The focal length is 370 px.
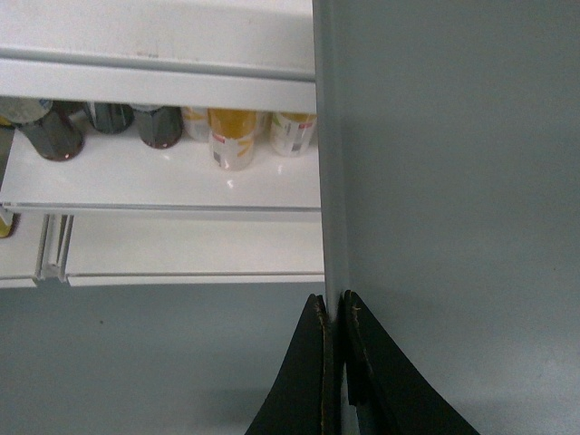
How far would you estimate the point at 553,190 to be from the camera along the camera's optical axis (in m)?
0.127

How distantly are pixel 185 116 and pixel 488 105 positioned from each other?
45.2cm

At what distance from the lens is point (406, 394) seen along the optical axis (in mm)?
65

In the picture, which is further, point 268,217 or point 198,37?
point 268,217

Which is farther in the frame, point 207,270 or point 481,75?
point 207,270

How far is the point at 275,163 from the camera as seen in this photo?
57.0cm

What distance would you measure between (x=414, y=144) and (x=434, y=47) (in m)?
0.043

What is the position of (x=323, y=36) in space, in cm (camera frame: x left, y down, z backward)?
(-0.8, -6.4, -12.3)

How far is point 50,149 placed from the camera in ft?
1.593

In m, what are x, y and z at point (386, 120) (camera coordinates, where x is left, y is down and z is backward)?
(-0.029, -0.035, -0.120)

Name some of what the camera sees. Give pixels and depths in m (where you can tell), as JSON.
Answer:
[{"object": "tray", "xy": [453, 181], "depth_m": 0.119}, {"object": "grey floor", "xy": [137, 363]}]

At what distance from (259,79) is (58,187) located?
1.293 feet

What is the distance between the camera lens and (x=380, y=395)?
0.223 ft

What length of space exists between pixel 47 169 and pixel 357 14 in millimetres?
540

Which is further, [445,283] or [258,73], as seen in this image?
[258,73]

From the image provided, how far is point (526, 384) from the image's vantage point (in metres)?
0.105

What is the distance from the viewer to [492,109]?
129mm

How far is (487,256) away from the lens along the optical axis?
4.48 inches
